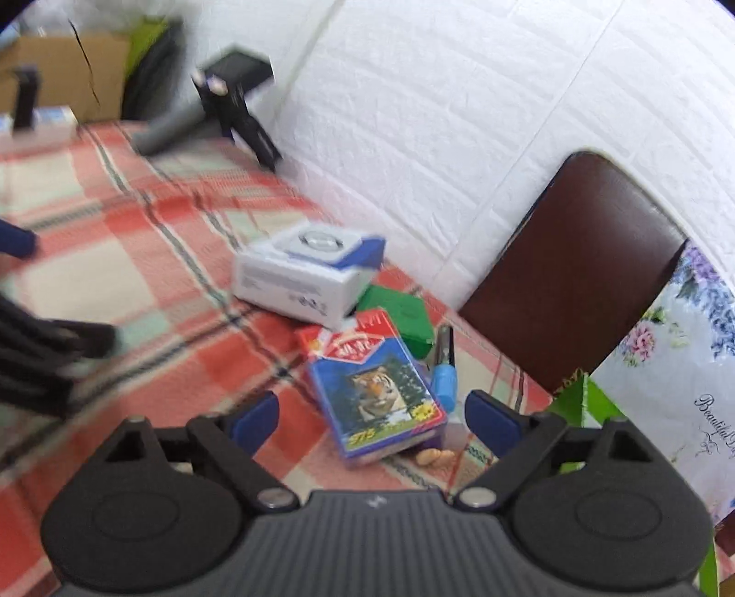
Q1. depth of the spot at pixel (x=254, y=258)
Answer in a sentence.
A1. The estimated depth of the spot at pixel (x=254, y=258) from the camera is 200 millimeters.

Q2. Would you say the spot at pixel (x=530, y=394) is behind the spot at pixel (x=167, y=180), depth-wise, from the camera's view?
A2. yes

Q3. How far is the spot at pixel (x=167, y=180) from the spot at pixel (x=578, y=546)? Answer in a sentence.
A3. The vector from the spot at pixel (x=167, y=180) to the spot at pixel (x=578, y=546) has a length of 374 millimeters.

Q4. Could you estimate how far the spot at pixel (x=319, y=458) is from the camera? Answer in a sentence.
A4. The image puts the spot at pixel (x=319, y=458) at a depth of 161 millimeters.

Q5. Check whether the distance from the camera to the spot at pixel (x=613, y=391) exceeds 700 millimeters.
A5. no

